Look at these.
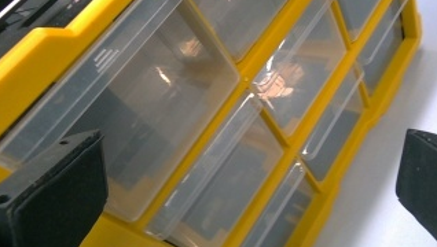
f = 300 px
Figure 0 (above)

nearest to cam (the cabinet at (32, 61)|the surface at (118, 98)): the cabinet at (32, 61)
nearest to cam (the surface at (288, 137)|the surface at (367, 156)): the surface at (288, 137)
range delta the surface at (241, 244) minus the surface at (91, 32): 115 millimeters
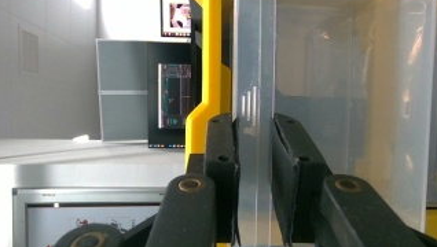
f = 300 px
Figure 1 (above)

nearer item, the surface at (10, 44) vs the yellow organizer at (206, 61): the yellow organizer at (206, 61)
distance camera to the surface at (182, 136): 1748 millimeters
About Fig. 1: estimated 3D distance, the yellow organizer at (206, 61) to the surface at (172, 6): 1667 millimeters
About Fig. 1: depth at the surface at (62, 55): 3159 millimeters
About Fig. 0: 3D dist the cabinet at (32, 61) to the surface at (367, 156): 342 millimeters
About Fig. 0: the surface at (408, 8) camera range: 354 millimeters
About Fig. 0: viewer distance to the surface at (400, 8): 331 millimeters
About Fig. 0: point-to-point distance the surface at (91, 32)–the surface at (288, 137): 185 millimeters
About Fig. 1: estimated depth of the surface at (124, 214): 1297 millimeters
